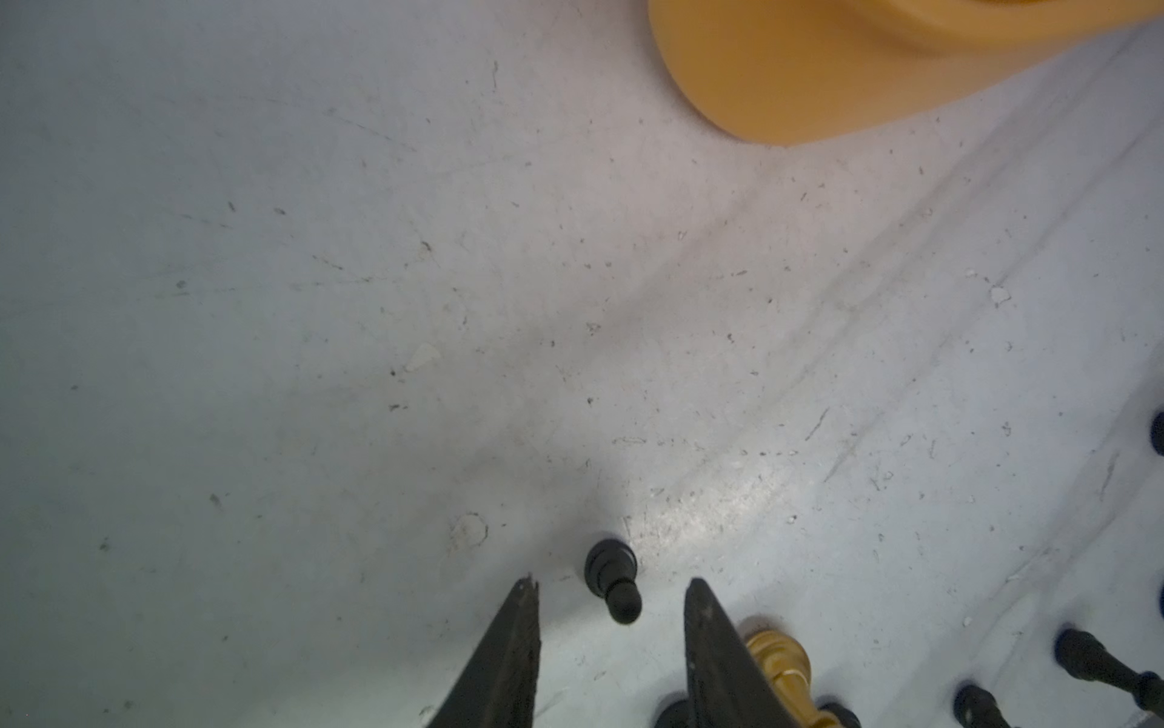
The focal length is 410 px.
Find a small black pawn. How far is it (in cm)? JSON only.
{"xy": [612, 565], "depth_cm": 11.4}
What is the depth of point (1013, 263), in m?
0.153
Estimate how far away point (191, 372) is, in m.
0.098
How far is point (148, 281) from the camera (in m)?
0.096
